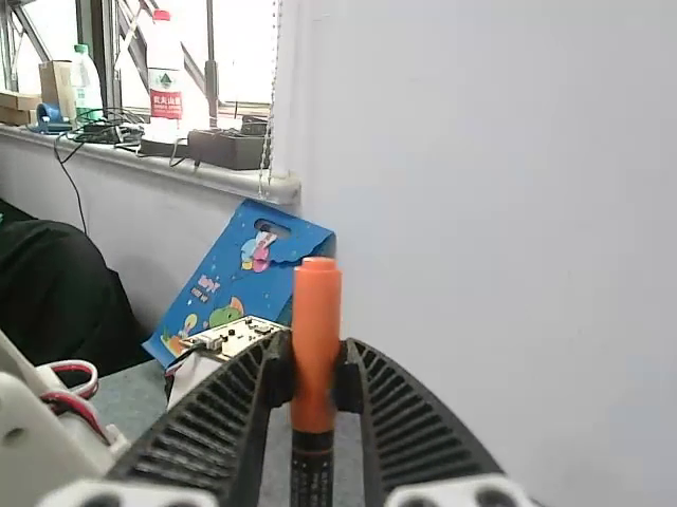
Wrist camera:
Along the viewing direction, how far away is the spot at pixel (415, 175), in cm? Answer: 54.4 cm or so.
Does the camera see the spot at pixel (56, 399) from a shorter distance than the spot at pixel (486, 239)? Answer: yes
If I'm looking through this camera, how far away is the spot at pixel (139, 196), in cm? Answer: The camera is 106.1 cm from the spot at pixel (139, 196).
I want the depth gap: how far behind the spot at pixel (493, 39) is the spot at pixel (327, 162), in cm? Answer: Roughly 17.0 cm.
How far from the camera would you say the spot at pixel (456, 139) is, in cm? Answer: The depth is 50.5 cm.
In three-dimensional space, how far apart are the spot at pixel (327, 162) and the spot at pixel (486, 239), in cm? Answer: About 24.6 cm, straight-line.
